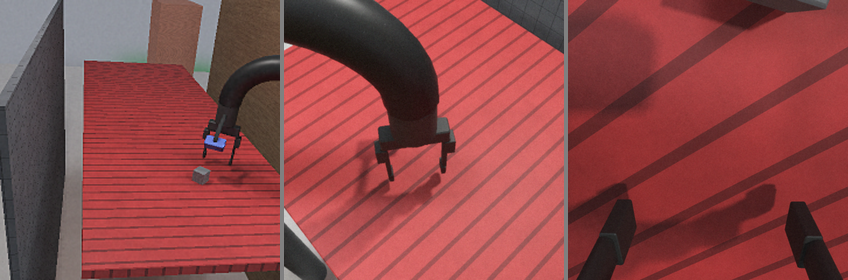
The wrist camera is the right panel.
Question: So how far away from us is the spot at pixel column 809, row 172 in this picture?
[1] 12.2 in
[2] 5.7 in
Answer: 2

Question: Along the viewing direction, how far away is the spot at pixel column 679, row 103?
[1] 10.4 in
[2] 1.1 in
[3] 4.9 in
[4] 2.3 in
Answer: 3

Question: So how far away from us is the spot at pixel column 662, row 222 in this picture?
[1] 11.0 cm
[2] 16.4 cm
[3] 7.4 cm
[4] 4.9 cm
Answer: 2

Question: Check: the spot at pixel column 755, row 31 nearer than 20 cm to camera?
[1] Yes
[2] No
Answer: 1

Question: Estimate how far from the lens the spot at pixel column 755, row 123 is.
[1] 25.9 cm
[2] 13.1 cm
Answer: 2

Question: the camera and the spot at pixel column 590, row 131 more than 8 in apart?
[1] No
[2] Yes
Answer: 1

